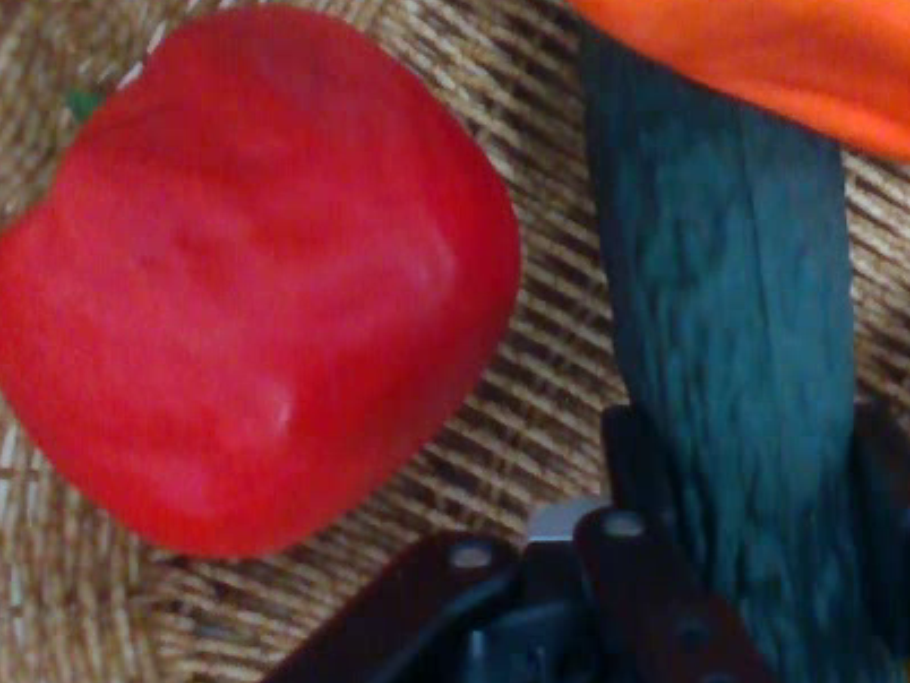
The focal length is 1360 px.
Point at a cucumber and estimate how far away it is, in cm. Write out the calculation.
Location: (732, 329)
Edges: (624, 372), (855, 340)
Span in pixels = sqrt((855 - 624)**2 + (372 - 340)**2) = 233 px
Physical span ~ 3.1 cm
Depth = focal length * physical span / span in pixels = 1360 * 3.1 / 233 = 18.1 cm
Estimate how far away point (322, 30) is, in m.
0.199
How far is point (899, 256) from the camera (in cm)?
25.7
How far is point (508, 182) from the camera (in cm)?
25.6
